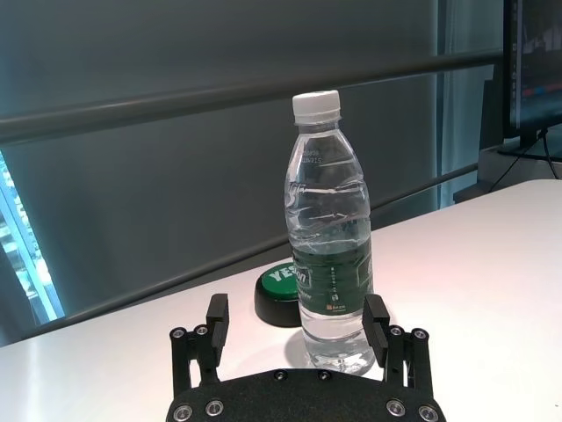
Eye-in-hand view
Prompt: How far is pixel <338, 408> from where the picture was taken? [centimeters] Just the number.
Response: 9.5

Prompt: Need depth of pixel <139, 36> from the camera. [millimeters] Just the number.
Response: 732

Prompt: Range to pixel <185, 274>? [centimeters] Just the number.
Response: 71.0

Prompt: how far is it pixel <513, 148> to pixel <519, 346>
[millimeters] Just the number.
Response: 968

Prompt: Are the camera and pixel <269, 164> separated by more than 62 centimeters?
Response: Yes

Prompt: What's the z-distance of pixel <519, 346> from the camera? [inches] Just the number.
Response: 11.2

